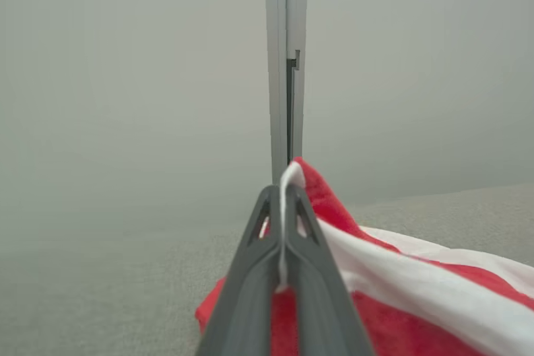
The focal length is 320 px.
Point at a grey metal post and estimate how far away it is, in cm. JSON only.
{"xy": [286, 45], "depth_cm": 53.9}
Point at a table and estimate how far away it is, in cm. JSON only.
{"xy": [33, 341], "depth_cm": 22.1}
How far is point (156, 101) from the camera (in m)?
0.523
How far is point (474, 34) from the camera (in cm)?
59.1
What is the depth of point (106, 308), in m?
0.247
